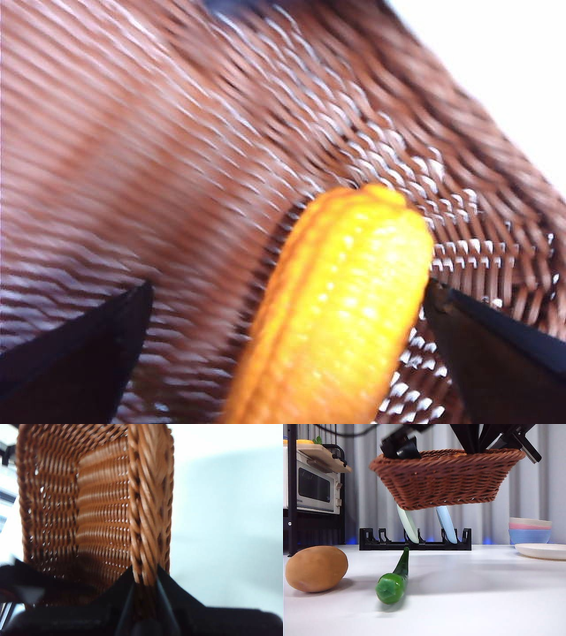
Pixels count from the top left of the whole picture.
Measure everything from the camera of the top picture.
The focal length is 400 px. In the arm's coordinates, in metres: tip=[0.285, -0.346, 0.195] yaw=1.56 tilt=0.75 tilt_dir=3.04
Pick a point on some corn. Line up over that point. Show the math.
Corn: pixel (341, 305)
Going straight down, the gripper lands at: (289, 293)
Error right in the picture ≈ 0.008 m
Error up in the picture ≈ -0.011 m
Picture right, in the arm's axes = (cos(yaw), sin(yaw)) = (cos(1.56), sin(1.56)) = (0.011, 1.000)
Picture up, in the arm's axes = (-sin(yaw), cos(yaw)) = (-1.000, 0.011)
Move = error right × picture right + error up × picture up = 0.008 × (0.011, 1.000) + (-0.011) × (-1.000, 0.011) = (0.011, 0.008) m
Goal = tip + move = (0.285, -0.346) + (0.011, 0.008) = (0.296, -0.338) m
Length of the move = √(0.011² + 0.008²) = 0.014 m
Already lined up (within 0.02 m)? 0.014 < 0.02, so yes
